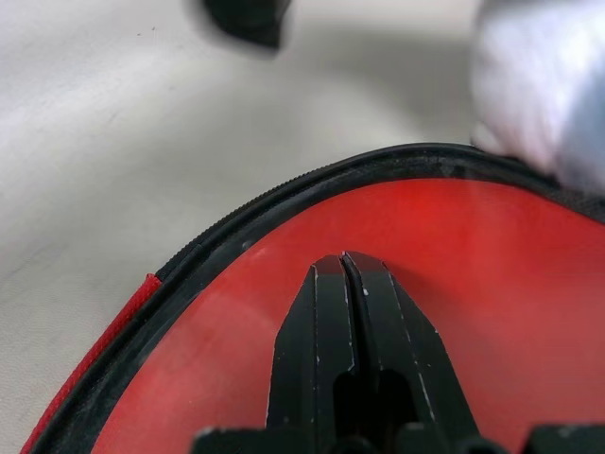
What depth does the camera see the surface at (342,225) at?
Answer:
4.5 inches
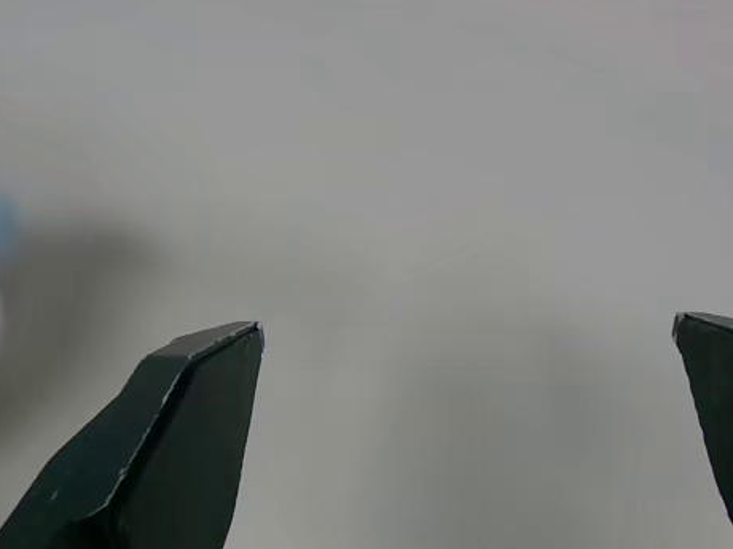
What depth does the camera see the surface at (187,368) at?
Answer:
3.0 inches
